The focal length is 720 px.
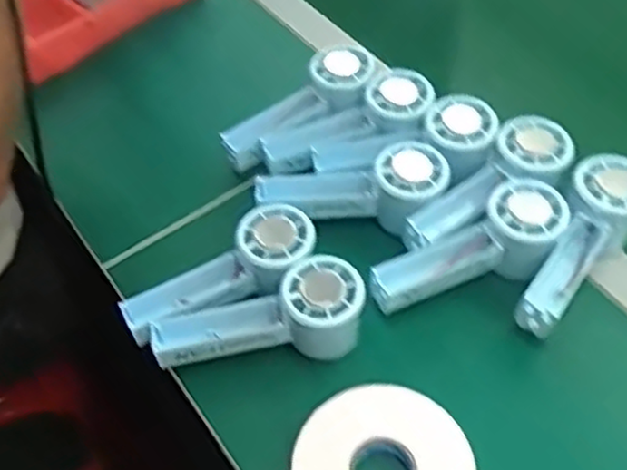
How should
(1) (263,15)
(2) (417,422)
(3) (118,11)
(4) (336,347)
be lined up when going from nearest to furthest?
(2) (417,422)
(4) (336,347)
(3) (118,11)
(1) (263,15)

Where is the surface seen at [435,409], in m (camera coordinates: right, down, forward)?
(0.080, 0.115, 0.480)

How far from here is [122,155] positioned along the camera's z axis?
111.9cm

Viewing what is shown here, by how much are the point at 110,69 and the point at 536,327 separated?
0.70m

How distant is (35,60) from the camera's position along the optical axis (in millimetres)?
701

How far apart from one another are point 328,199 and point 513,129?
0.516ft

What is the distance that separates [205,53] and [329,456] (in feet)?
2.40

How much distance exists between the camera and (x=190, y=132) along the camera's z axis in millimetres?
1174

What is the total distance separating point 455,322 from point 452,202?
94mm

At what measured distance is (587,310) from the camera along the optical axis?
0.54 meters

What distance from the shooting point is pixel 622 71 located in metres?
1.57

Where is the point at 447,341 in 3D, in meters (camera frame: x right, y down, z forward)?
(0.102, 0.081, 0.554)

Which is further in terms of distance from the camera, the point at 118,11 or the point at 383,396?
the point at 118,11

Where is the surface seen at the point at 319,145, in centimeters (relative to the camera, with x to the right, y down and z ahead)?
(0.5, -7.7, 62.4)

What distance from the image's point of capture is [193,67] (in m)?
1.06

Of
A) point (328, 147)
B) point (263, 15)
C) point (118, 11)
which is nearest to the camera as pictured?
point (328, 147)

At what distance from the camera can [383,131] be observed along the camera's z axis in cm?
61.3

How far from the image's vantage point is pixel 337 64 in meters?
0.65

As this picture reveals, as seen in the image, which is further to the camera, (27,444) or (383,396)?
(27,444)

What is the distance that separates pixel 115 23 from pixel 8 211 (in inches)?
9.07

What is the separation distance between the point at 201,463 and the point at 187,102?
0.57 m

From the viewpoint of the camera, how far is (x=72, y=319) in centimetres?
73.8

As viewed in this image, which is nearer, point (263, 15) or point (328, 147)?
point (328, 147)
